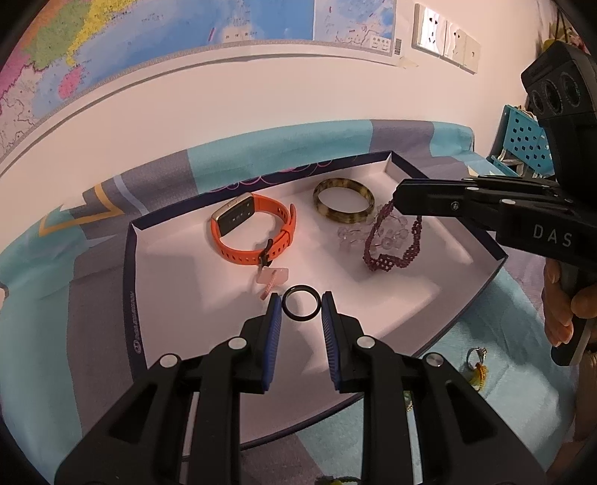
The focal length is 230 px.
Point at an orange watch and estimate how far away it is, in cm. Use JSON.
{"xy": [241, 207], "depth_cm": 19.0}
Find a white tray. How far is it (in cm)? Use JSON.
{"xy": [196, 300], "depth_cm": 15.1}
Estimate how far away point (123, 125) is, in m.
0.17
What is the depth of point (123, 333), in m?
0.13
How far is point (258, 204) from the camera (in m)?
0.20
